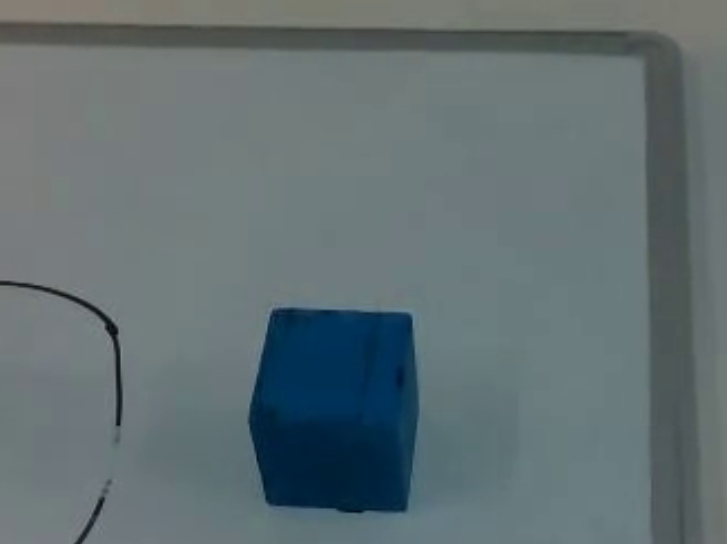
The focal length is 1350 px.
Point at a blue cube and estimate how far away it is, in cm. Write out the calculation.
Position in the image: (333, 395)
Edge pixels: (330, 506), (338, 310)
Span in pixels = sqrt((338 - 330)^2 + (506 - 310)^2) = 196 px
True span ≈ 6.7 cm
Depth = focal length * true span / span in pixels = 1350 * 6.7 / 196 = 46.1 cm
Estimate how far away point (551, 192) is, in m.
0.57
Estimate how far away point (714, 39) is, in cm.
64.6
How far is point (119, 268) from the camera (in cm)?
55.4
